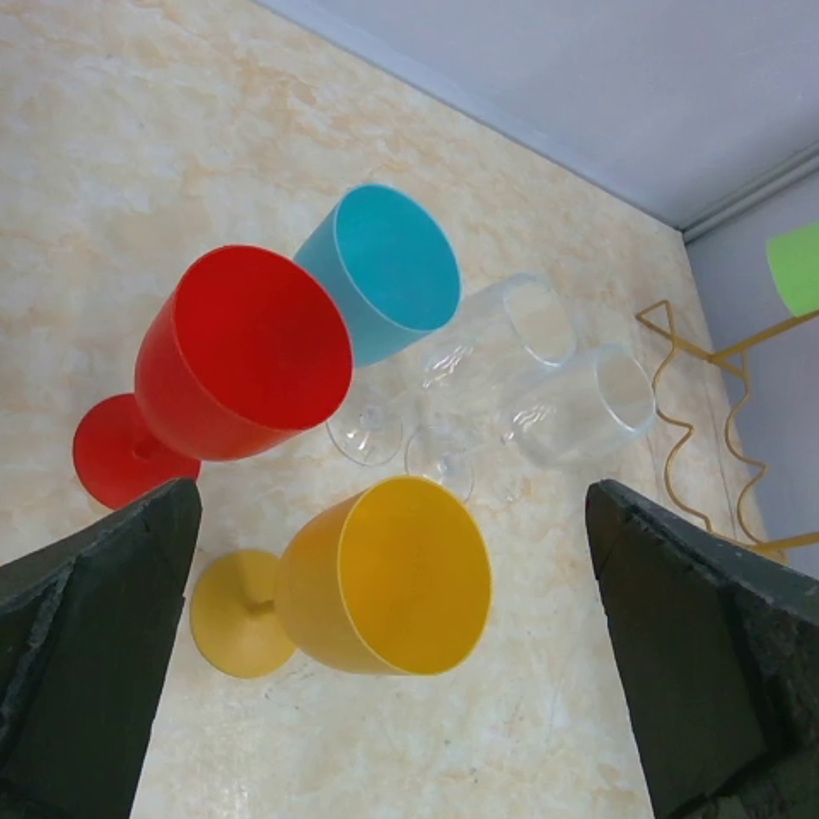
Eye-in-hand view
Q: Direction check: does moving the red cup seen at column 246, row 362 to the red disc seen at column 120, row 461 mean going left or right in the image?
A: left
Q: Does the gripper overshoot the red disc with its fingertips when it advances 9 inches in its pointing direction? Write 1 for yes and 0 for no.
A: 1
